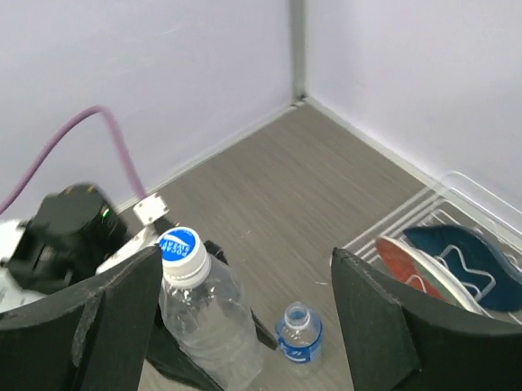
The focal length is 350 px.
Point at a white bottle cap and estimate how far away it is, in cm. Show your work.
Location: (187, 265)
Edge pixels: (179, 226), (190, 286)
Size in pixels = √((190 − 179)² + (286 − 226)²) = 61 px
Physical size ≈ 3.7 cm
Depth = focal length × physical size / size in pixels = 350 × 3.7 / 61 = 21.2 cm
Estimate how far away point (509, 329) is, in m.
0.062
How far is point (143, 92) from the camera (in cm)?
75.0
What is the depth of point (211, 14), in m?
0.728
